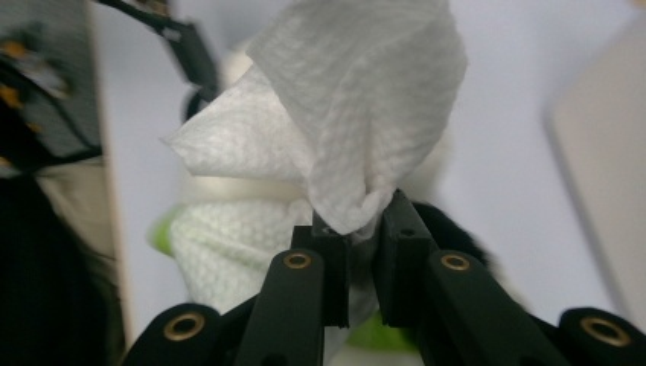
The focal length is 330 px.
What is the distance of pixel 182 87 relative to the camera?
0.933ft

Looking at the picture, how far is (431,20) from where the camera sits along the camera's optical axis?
0.07 metres

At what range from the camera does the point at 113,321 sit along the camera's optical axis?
1.056 feet

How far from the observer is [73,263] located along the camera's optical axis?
1.012ft

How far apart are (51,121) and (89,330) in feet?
3.39

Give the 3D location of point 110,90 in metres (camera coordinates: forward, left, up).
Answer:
(0.282, 0.182, 0.079)

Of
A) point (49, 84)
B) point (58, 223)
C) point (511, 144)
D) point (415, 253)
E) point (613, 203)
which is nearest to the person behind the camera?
point (415, 253)

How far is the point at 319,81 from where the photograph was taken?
0.08 metres

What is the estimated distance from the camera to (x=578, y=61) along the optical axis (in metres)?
0.30

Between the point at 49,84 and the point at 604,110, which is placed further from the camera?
the point at 49,84

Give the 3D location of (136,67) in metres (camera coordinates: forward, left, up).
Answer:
(0.291, 0.165, 0.102)

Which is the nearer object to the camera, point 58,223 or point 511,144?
point 511,144

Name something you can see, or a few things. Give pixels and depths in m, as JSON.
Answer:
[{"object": "crumpled white wipe", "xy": [358, 115], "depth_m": 0.076}]

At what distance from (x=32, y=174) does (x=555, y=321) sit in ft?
1.70

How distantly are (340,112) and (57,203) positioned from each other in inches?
15.07

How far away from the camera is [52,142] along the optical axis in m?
1.01

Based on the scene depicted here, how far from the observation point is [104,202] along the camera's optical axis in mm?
335

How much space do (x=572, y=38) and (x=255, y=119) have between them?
0.35 metres
